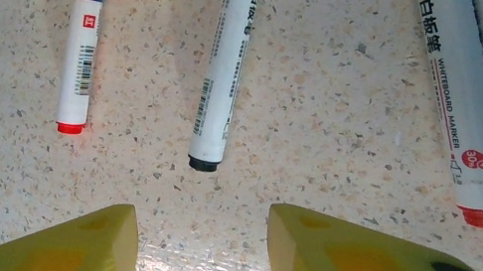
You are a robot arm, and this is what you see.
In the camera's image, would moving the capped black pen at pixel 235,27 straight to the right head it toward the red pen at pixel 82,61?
no
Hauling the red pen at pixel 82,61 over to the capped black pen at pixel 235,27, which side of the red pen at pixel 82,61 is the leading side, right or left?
right
